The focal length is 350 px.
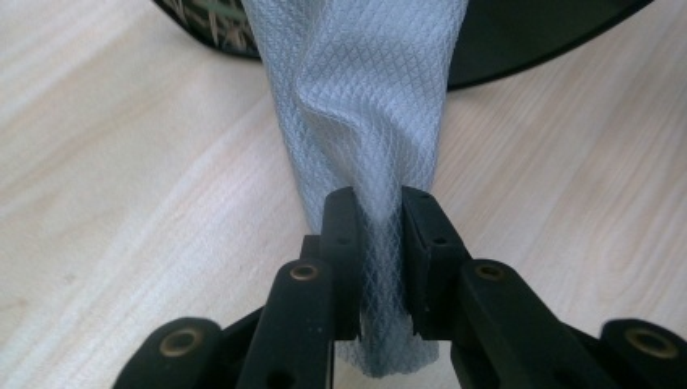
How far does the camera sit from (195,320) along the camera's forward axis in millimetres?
62

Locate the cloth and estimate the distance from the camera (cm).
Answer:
(365, 106), 9.1 cm

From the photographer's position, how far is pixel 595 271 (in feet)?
0.479

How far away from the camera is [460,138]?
0.151 metres

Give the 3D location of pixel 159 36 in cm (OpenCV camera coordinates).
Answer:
(-7.6, -6.5, 14.3)

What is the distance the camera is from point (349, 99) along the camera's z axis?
90mm

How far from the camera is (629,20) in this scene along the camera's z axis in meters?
0.177

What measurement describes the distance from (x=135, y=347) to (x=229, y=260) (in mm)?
42

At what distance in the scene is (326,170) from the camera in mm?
103

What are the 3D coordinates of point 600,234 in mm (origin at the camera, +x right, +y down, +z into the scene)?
(110, 17, 150)

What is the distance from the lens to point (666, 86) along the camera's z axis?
17.1 centimetres

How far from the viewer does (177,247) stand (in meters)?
0.128

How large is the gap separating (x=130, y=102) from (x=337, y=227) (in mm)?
108

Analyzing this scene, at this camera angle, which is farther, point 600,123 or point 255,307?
point 600,123

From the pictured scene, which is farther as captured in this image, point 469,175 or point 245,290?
point 469,175

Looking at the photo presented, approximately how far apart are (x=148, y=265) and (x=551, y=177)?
16.6 centimetres

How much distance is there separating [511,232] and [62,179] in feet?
0.571
